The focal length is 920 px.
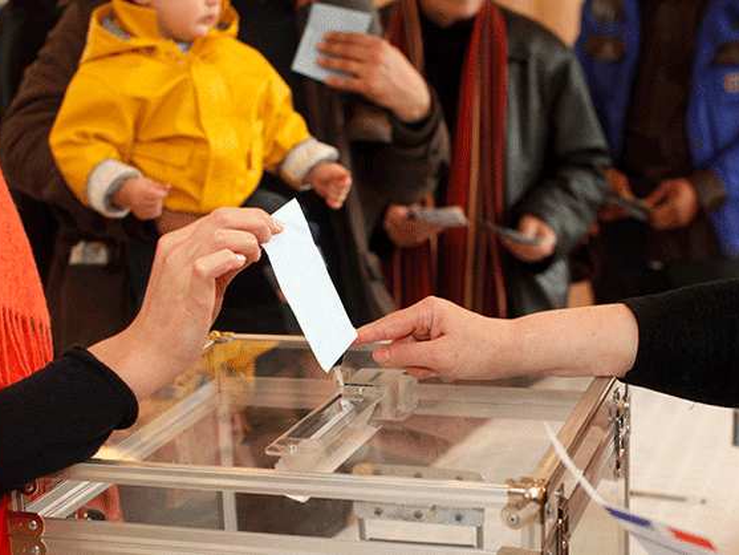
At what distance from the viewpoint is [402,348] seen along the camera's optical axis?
103cm

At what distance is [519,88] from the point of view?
223 centimetres

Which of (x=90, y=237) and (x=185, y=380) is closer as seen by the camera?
(x=185, y=380)

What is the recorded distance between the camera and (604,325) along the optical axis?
1.11 metres

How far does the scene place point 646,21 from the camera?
2580 mm

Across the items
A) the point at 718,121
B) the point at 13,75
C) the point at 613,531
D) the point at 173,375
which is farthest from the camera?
the point at 718,121

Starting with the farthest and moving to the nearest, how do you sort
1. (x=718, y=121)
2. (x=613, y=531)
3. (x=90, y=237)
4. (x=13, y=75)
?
(x=718, y=121) → (x=13, y=75) → (x=90, y=237) → (x=613, y=531)

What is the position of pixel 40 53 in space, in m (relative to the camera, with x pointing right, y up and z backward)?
(-0.56, 0.38, -1.54)

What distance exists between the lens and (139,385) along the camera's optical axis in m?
0.84

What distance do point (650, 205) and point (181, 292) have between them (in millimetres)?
1969

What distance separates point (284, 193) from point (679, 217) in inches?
53.6

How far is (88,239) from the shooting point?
1.51 meters

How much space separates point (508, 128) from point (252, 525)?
1.47 metres

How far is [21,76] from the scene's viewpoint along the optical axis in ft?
6.57

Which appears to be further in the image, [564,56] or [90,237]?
[564,56]

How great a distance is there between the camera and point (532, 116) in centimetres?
224

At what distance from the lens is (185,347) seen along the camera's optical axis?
2.82 ft

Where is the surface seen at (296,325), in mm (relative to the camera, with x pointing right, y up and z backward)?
(-122, -81, -1531)

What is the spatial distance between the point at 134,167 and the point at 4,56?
0.89 metres

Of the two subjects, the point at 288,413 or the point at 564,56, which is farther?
the point at 564,56

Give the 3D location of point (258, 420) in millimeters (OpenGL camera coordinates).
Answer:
(-119, -153, -979)

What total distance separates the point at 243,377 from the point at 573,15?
10.2 ft

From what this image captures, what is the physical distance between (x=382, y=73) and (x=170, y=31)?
0.39m
